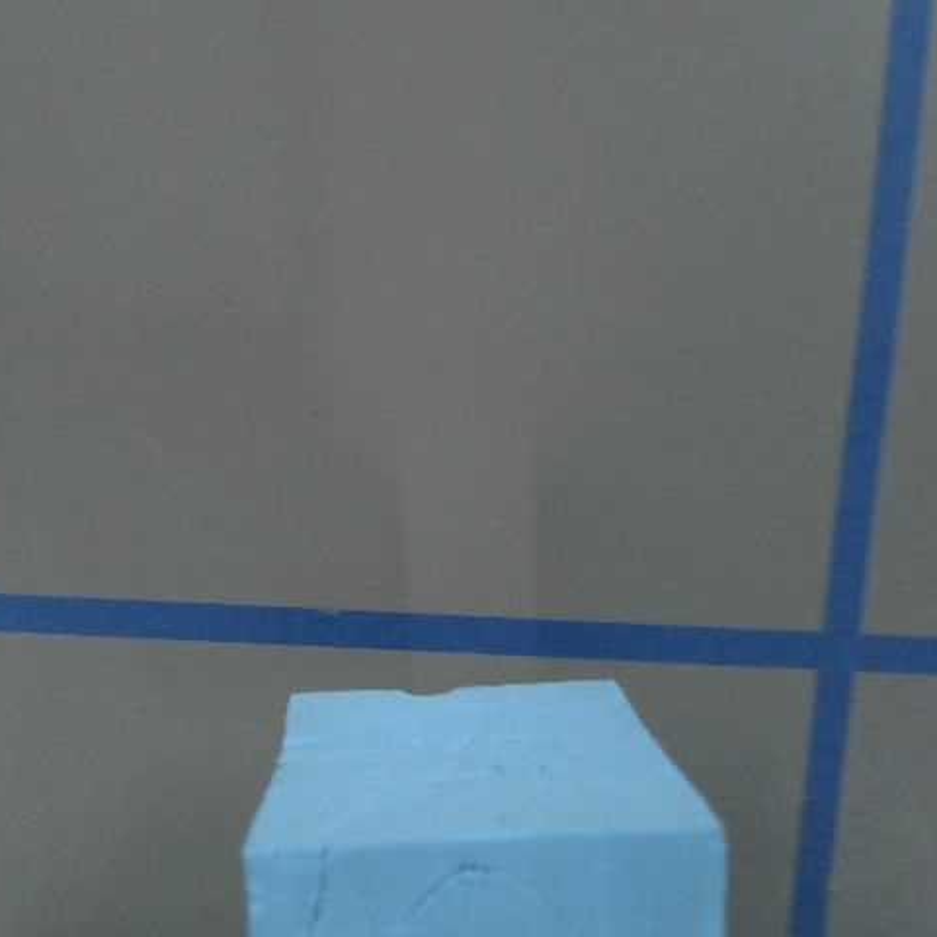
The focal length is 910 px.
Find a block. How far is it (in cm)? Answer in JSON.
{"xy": [479, 820], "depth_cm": 12.6}
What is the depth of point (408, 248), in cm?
22.6
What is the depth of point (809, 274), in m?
0.228
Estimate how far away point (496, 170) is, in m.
0.225
